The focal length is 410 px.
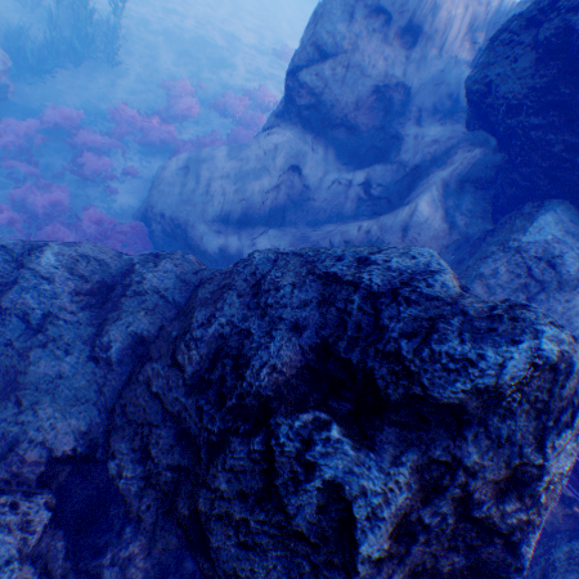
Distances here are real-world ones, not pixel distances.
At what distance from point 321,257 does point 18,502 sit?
3.03 metres

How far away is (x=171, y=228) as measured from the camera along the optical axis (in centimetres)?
983

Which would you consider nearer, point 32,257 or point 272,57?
point 32,257

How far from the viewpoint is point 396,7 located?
8145 mm

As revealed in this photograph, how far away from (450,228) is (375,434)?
578 centimetres

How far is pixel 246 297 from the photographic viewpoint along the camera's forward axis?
11.0ft

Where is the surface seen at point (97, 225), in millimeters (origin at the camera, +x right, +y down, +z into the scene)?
(-5118, -1707, 10549)

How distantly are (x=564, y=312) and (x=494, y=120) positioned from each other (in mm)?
3296

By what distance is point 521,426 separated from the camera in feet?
7.59

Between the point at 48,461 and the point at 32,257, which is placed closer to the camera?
the point at 48,461

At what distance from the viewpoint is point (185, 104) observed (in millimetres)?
15673

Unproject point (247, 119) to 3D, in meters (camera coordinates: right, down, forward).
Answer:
(-1.64, -6.56, 15.41)

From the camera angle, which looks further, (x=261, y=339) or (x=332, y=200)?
(x=332, y=200)

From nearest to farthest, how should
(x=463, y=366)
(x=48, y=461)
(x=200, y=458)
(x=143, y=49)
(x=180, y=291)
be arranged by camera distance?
(x=463, y=366), (x=200, y=458), (x=48, y=461), (x=180, y=291), (x=143, y=49)

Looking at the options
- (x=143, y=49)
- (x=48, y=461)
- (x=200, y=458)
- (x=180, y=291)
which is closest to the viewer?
(x=200, y=458)

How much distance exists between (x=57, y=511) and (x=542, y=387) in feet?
12.6

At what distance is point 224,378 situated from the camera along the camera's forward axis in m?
2.98

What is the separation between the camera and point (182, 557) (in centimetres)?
423

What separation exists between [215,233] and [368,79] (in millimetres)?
4593

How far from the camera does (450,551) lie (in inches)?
102

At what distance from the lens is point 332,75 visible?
8.46m

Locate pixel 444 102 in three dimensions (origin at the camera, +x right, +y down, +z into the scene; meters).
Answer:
(3.23, -3.96, 8.70)

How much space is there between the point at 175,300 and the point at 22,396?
1703 mm
